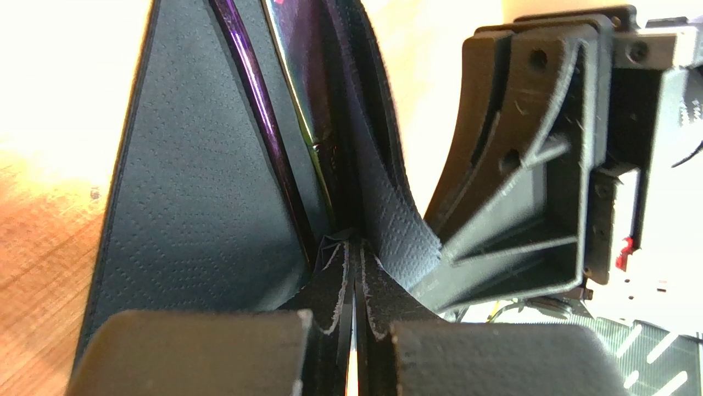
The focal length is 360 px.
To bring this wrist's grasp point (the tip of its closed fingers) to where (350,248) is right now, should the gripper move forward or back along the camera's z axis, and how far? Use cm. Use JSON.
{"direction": "back", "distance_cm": 1.9}

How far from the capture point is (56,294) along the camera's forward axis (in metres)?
0.069

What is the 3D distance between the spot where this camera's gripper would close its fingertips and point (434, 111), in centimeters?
11.4

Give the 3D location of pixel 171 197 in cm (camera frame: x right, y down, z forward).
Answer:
(-4.4, -0.1, 8.3)

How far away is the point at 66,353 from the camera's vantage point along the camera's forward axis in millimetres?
73

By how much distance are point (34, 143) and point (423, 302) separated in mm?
125

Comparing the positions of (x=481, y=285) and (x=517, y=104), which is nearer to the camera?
(x=517, y=104)

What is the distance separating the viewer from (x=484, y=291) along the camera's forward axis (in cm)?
15.1

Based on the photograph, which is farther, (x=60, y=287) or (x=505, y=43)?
(x=505, y=43)

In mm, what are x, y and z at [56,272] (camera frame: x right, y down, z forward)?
(-58, 14, 68)

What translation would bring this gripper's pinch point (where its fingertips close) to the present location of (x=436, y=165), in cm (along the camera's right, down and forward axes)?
(5.7, -4.4, 10.3)

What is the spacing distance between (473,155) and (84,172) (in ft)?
0.405

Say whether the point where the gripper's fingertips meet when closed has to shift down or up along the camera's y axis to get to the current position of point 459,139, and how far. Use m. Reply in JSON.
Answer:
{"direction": "up", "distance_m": 0.045}

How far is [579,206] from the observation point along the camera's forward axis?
0.427 feet

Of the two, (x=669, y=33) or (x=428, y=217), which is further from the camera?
(x=428, y=217)

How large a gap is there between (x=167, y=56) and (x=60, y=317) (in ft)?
0.187

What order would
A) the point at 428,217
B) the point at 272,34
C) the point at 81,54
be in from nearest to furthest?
the point at 81,54 < the point at 272,34 < the point at 428,217

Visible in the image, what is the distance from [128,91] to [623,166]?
14.9 centimetres

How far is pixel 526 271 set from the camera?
15.3 centimetres

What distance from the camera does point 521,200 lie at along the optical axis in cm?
13.8

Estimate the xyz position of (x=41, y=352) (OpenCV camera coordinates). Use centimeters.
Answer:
(-6.2, 3.0, 6.9)

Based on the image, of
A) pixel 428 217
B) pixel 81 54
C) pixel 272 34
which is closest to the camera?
pixel 81 54

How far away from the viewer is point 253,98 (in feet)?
0.313

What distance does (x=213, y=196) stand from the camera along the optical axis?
0.093 m

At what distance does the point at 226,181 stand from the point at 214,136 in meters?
0.013

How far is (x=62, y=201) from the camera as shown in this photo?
0.066 meters

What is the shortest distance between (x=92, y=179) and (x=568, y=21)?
0.452ft
